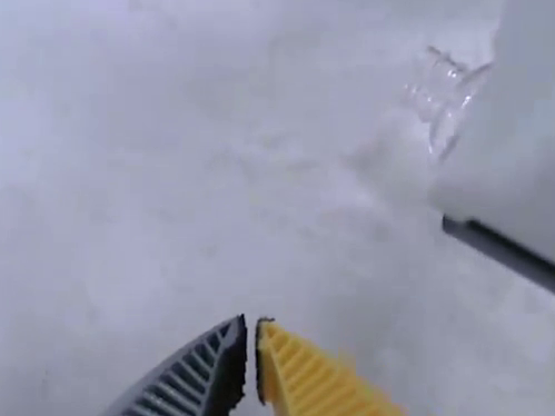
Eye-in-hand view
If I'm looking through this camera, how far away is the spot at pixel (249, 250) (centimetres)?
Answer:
roughly 17 centimetres
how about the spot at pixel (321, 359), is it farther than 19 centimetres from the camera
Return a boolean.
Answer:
false
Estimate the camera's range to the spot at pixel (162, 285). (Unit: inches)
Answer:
roughly 7 inches
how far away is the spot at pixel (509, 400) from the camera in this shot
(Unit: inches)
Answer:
roughly 6 inches
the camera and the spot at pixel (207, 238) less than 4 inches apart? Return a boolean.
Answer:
false
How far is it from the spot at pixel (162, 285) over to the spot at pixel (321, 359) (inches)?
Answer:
roughly 3 inches
